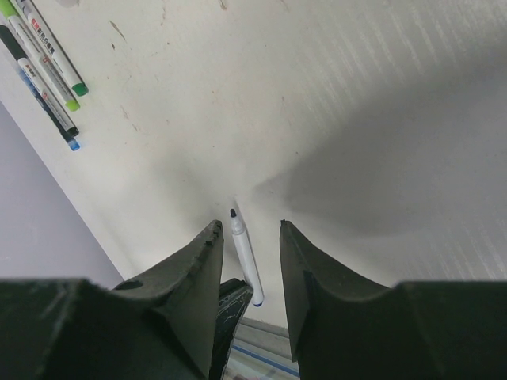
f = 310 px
If air were blown at the black cap seen at (20, 55) from the outside inward toward the photo's middle, which way would the black cap seen at (20, 55) be pushed, left or right? Answer: Right.
If the photo were rotated 360 degrees, which side would the black cap seen at (20, 55) end up on, left or right? Answer: Left.
